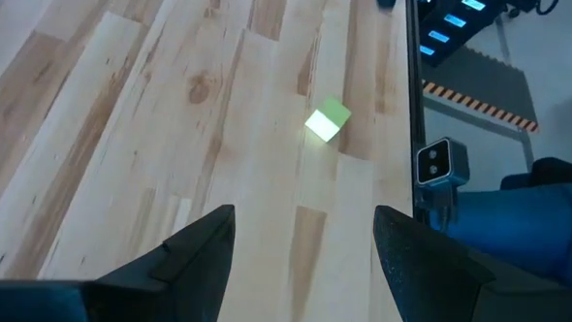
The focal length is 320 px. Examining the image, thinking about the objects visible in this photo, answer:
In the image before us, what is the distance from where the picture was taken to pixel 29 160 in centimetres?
23.4

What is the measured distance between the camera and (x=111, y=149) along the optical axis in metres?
0.258

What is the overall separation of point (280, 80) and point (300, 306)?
227 mm

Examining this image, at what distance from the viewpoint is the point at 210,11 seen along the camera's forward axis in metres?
0.350

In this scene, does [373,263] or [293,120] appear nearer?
[373,263]

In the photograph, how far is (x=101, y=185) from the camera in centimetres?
24.5

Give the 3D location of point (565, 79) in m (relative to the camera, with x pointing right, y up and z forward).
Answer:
(1.909, 0.559, 2.161)

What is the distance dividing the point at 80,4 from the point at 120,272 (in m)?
0.338

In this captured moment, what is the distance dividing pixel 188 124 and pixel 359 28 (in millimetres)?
272

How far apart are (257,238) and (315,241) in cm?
5.5

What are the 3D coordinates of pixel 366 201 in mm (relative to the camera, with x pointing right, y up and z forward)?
(83, -41, 321)

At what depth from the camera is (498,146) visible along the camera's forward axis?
5.593 feet

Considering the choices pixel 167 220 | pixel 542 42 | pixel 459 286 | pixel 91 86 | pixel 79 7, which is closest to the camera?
pixel 459 286

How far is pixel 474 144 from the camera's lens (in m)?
1.647

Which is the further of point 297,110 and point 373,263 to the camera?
point 297,110

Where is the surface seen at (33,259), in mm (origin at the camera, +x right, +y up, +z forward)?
(-175, -68, 212)

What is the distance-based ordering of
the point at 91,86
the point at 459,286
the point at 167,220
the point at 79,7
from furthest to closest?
1. the point at 79,7
2. the point at 91,86
3. the point at 167,220
4. the point at 459,286

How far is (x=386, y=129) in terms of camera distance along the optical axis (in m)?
0.369

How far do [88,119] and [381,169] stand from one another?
0.286 m

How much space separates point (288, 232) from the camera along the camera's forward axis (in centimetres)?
28.2

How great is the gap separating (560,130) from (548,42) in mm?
793

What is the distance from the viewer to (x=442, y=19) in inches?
24.52
